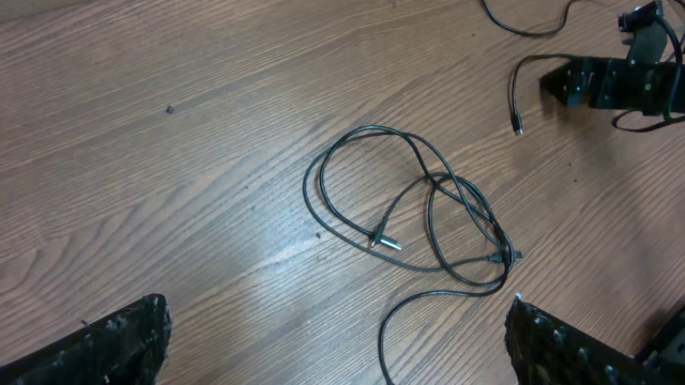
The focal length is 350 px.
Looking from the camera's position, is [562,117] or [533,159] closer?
[533,159]

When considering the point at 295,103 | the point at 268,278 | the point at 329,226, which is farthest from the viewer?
the point at 295,103

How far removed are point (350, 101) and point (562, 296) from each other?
0.393 meters

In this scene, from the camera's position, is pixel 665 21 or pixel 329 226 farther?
pixel 665 21

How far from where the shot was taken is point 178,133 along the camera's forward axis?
1.321 ft

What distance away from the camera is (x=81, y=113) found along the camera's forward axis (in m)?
0.383

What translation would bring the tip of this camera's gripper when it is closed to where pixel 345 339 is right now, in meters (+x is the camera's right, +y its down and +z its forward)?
(0.003, 0.132, 0.297)

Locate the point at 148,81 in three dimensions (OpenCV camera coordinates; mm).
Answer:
(-231, -131, 408)

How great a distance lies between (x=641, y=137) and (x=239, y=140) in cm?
64.8

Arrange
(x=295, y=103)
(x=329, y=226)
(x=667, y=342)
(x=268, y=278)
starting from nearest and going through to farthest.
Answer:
(x=268, y=278)
(x=329, y=226)
(x=295, y=103)
(x=667, y=342)

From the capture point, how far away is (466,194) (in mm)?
475

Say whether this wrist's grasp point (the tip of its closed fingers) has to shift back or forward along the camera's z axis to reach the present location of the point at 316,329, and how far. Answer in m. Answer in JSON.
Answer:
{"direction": "forward", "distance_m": 0.292}

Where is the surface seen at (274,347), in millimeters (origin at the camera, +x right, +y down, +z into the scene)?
(-74, 166, 374)

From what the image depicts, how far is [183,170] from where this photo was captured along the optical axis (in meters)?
0.394

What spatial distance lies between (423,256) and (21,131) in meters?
0.470

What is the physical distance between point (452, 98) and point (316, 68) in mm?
201

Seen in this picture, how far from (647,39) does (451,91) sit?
10.03 inches

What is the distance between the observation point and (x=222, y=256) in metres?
0.382

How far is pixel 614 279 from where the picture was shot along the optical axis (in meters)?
0.499

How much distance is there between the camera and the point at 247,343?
0.368 meters

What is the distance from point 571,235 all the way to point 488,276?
15.4 cm

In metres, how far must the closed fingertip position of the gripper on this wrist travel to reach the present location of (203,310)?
0.321

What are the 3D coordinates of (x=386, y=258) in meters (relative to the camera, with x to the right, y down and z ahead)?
(0.053, 0.080, 0.426)

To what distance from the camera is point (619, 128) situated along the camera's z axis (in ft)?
1.876

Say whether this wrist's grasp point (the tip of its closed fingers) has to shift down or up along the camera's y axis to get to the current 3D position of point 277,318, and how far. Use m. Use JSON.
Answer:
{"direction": "down", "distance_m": 0.104}

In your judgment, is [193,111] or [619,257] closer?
[193,111]

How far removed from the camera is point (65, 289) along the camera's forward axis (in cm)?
34.1
